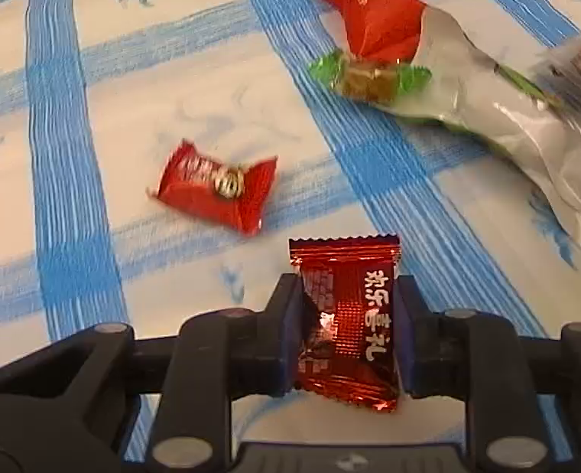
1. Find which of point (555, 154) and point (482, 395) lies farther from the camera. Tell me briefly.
Of point (555, 154) and point (482, 395), the one with the larger depth is point (555, 154).
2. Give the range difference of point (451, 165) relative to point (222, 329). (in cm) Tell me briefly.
The camera's distance to point (451, 165) is greater than its distance to point (222, 329) by 10.9 cm.
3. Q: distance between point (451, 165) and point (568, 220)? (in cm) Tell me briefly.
distance from point (451, 165) to point (568, 220) is roughly 4.9 cm
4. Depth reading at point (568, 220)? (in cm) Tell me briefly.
Point (568, 220) lies at roughly 18.0 cm from the camera.
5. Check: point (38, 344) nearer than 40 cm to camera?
yep
